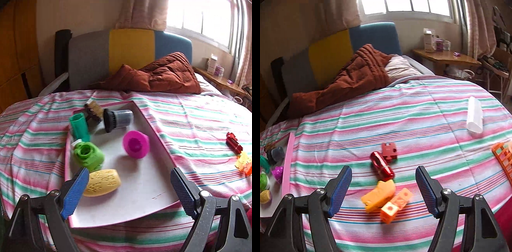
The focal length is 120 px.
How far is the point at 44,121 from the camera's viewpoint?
1.132 feet

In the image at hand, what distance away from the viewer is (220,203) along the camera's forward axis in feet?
0.162

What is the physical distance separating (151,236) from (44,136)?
36.0 centimetres

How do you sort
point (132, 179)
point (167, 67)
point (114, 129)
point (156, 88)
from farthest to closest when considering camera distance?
point (167, 67)
point (156, 88)
point (114, 129)
point (132, 179)

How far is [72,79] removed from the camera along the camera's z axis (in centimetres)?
94.9

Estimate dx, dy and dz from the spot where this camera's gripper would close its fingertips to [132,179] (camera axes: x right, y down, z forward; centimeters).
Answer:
(0.8, 5.1, 7.2)

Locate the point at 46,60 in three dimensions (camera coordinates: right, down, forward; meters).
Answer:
(-0.925, -0.794, 1.014)

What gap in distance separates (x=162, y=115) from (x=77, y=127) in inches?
9.98

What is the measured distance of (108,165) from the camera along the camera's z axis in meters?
0.222

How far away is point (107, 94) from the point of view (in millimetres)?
461

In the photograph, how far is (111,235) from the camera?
0.124m

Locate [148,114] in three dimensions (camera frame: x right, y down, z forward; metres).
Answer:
(0.065, -0.033, 0.341)

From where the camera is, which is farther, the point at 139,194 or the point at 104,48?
the point at 104,48

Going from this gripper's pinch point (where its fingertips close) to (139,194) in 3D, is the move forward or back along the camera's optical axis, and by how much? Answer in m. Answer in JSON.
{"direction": "forward", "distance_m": 0.048}

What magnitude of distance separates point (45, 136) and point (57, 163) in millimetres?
133

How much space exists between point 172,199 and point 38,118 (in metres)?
0.474

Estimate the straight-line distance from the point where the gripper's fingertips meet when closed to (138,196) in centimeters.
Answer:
8.8

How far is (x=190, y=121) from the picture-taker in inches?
13.47

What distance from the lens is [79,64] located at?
88.5 cm

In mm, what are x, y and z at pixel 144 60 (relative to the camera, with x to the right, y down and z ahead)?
(145, -547, 874)

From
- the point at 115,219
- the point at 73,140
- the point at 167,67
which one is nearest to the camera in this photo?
the point at 115,219

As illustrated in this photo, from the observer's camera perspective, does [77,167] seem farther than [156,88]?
No

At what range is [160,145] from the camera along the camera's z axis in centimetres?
23.3

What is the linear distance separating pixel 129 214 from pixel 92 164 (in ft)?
0.344

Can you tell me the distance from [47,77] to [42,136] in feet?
4.188

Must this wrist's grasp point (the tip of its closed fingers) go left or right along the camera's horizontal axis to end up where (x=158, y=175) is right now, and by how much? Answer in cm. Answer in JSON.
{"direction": "right", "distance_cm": 5.8}

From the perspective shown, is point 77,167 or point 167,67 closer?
point 77,167
